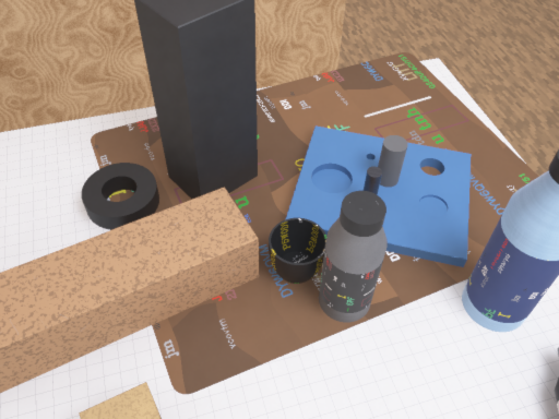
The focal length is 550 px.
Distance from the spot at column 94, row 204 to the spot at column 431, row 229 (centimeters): 30.3 centimeters
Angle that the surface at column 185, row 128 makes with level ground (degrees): 90 deg
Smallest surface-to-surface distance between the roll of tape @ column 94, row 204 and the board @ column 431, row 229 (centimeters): 12.2 centimeters
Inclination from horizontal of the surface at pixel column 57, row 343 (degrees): 90 deg
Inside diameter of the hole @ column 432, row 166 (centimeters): 2.4 centimeters
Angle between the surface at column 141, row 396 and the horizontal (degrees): 0 deg
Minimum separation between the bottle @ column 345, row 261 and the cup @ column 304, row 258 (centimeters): 0.4 centimeters
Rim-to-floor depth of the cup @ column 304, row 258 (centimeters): 3.7 centimeters
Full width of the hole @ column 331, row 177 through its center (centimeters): 4.0 centimeters
